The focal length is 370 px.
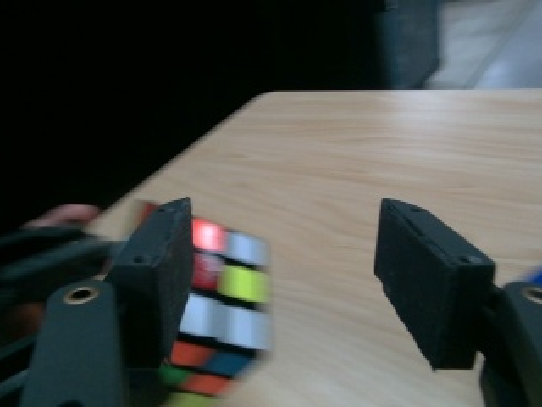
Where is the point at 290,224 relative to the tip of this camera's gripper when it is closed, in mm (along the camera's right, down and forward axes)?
(15, 14, 249)

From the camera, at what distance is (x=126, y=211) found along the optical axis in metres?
0.484

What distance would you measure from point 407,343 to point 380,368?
0.024 metres

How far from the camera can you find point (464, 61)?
76.08 inches

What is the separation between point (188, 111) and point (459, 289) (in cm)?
126.2

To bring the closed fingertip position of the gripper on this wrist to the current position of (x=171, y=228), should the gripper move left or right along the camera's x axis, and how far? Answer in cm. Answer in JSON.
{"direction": "left", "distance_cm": 2.7}

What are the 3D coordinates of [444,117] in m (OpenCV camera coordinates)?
(0.198, -0.098, 0.428)

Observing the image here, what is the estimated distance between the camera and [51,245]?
0.182m

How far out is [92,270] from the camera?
0.180 m

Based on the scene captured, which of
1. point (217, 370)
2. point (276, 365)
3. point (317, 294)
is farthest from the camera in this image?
point (317, 294)

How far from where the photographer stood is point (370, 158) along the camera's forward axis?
0.409m

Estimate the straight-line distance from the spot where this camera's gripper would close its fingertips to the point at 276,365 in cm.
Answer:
17.1

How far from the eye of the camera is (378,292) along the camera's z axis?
0.272m

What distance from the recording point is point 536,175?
316mm

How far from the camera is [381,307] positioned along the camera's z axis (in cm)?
26.1

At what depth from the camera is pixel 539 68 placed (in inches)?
65.38

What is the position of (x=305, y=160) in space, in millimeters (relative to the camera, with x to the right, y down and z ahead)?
(41, -52, 447)

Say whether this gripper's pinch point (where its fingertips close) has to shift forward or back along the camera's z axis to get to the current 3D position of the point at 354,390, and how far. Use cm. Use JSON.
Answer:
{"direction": "forward", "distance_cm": 11.0}

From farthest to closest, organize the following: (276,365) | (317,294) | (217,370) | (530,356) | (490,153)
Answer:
(490,153) → (317,294) → (276,365) → (217,370) → (530,356)

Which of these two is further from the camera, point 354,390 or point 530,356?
point 354,390

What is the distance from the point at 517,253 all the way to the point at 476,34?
2.376 meters

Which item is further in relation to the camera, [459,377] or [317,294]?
[317,294]

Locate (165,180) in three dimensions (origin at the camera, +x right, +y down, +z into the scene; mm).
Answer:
(-152, -33, 520)

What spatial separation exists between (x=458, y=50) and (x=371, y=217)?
2.156 metres

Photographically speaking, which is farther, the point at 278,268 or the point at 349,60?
the point at 349,60

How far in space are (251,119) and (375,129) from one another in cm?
21.7

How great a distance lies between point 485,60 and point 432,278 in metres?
2.212
